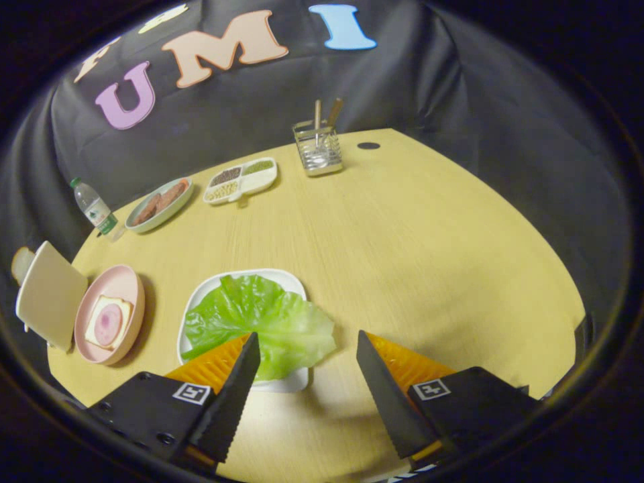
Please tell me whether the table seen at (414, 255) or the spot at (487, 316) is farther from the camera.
The table seen at (414, 255)
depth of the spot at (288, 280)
Approx. 23.3 centimetres
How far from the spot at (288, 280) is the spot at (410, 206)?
Approx. 21.3 centimetres
